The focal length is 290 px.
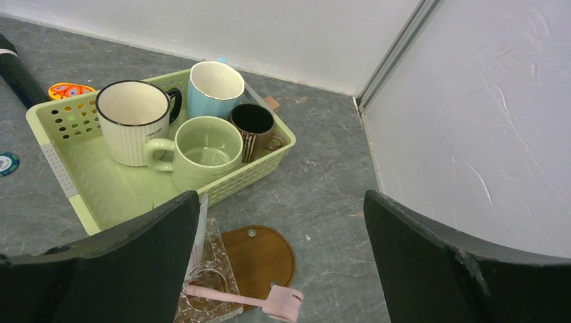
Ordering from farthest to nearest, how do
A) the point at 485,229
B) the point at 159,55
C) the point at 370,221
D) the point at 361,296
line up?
the point at 159,55 > the point at 361,296 > the point at 485,229 > the point at 370,221

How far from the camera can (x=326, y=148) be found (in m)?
0.58

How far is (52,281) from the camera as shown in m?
0.06

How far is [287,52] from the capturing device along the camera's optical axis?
0.64m

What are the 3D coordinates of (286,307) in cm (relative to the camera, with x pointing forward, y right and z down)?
(21.2, 0.2, 10.7)

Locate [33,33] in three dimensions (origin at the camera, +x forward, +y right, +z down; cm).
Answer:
(53.4, -46.3, -23.7)

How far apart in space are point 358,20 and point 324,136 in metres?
0.25

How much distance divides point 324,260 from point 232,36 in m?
0.48

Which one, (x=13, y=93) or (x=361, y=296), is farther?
(x=13, y=93)

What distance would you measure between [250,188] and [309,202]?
10.2 centimetres

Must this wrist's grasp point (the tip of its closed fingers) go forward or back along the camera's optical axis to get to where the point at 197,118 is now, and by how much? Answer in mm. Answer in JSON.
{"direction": "forward", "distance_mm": 260}

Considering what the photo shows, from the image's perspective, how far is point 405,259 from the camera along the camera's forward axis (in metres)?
0.10

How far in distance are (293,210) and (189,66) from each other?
1.222 ft

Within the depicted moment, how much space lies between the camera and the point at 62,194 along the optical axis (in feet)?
1.26

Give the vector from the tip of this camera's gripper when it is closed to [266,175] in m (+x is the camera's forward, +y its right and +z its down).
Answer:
(0.348, -0.028, 0.006)

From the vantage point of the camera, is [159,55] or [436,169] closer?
[436,169]

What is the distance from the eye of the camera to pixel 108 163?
0.43m

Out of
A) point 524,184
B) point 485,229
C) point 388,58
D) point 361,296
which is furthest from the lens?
point 388,58

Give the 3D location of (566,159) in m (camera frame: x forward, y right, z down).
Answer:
(0.308, 0.301, -0.003)

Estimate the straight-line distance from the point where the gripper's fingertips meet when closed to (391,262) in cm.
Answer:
6.1

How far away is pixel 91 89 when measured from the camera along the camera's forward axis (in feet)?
1.51

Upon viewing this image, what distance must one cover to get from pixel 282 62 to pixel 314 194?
1.075 feet

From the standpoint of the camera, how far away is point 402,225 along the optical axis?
3.95 inches

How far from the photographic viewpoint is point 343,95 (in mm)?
698

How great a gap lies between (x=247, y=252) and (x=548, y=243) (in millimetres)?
343

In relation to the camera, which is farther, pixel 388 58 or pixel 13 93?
pixel 388 58

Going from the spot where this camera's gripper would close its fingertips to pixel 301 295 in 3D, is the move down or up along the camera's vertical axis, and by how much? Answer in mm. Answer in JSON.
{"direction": "down", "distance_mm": 85}
